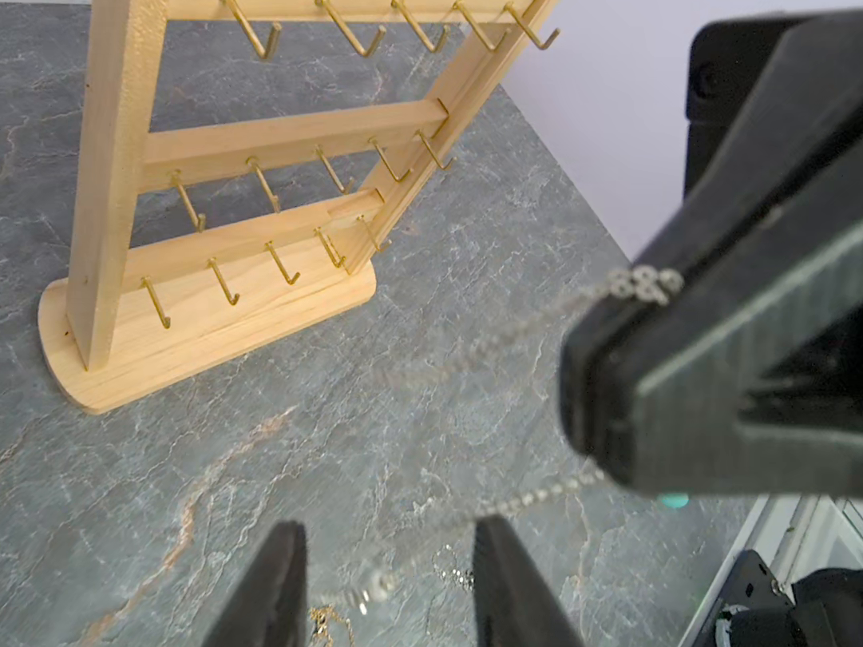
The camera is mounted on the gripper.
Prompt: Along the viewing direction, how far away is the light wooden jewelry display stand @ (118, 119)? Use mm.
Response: 189 mm

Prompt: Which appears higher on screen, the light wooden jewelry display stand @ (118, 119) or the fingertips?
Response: the light wooden jewelry display stand @ (118, 119)

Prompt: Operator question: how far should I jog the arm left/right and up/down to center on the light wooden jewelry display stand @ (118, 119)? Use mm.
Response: left: 92 mm / up: 39 mm

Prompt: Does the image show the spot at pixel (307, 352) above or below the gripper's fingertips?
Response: above

